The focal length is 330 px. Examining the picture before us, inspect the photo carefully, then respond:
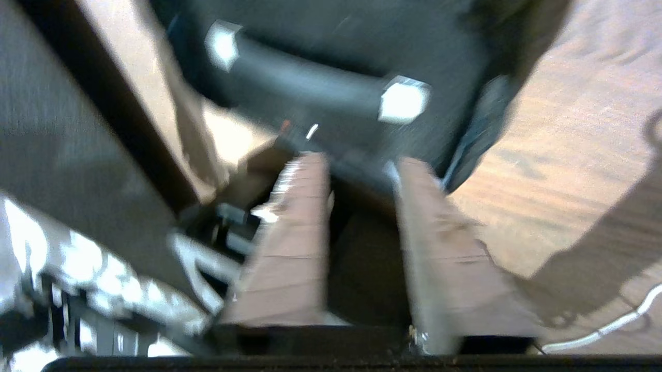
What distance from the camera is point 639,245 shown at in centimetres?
43.9

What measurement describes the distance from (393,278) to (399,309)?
0.055 metres

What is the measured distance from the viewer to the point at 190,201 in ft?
3.326

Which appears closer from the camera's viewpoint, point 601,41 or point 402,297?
point 601,41

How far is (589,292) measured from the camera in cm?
53.9

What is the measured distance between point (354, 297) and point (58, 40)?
68.7 cm

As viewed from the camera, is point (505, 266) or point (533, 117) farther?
point (505, 266)

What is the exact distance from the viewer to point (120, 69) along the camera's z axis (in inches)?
27.97

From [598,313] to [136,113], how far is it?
1.022 m

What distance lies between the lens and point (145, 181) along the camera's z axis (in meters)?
0.853

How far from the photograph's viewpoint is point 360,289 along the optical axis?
20.18 inches

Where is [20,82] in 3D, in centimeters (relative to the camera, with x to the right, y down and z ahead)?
(-52.5, -17.4, 55.4)

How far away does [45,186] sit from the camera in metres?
0.636

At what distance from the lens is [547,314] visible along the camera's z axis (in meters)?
0.616

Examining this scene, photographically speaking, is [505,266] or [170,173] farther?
[170,173]

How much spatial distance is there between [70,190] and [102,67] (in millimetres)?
265

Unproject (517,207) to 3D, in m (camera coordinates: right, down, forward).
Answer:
(0.272, 0.032, 0.487)
